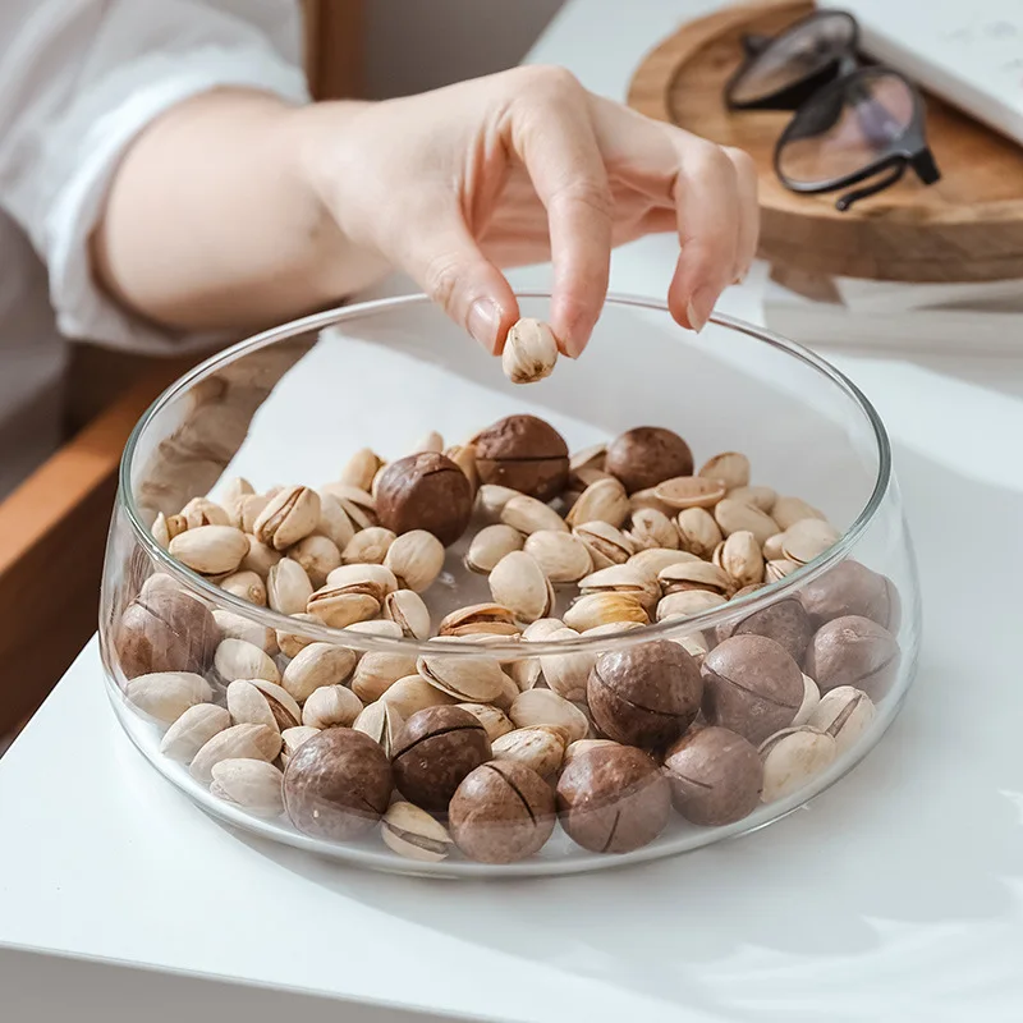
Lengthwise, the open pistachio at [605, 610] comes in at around 19 mm.
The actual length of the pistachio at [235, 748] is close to 21 mm.
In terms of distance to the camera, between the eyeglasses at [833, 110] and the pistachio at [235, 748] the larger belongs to the eyeglasses.
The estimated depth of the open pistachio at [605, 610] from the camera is 521 mm.
